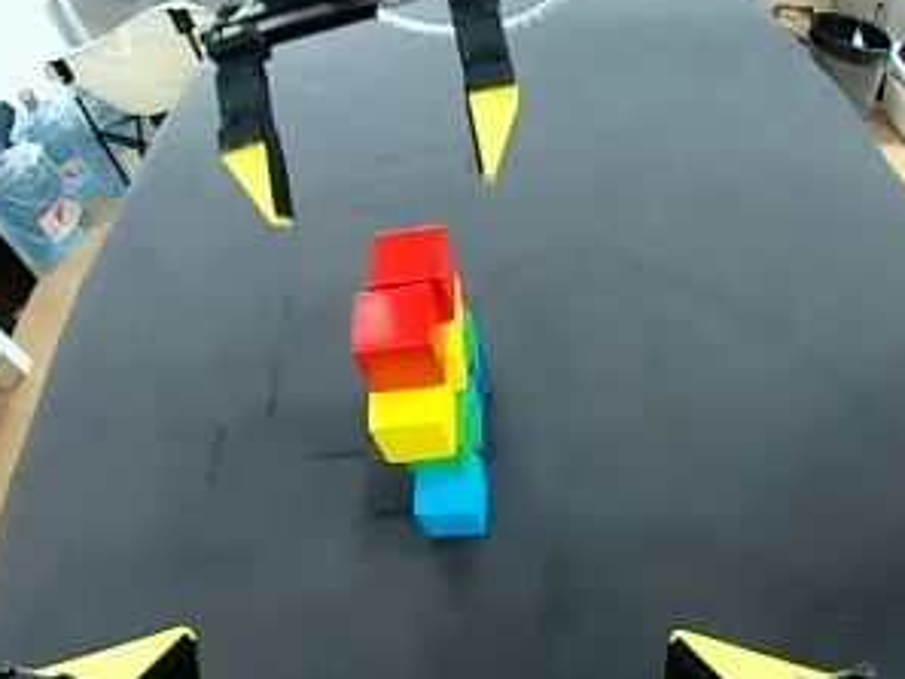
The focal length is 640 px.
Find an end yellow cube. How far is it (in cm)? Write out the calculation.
Position in the image: (415, 421)
Opposite edges: (373, 432), (454, 418)
Span in pixels = sqrt((454 - 373)**2 + (432 - 418)**2) = 82 px
True span ~ 3.2 cm
Distance = focal length * true span / span in pixels = 640 * 3.2 / 82 = 25.0 cm
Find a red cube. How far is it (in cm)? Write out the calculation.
Position in the image: (394, 324)
Opposite edges: (389, 287), (403, 389)
Span in pixels = sqrt((403 - 389)**2 + (389 - 287)**2) = 103 px
True span ~ 4.0 cm
Distance = focal length * true span / span in pixels = 640 * 4.0 / 103 = 24.9 cm
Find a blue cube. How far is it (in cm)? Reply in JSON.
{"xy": [449, 491], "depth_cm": 29.4}
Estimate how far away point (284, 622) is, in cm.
30.8
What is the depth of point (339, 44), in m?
0.643
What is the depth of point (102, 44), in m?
1.305
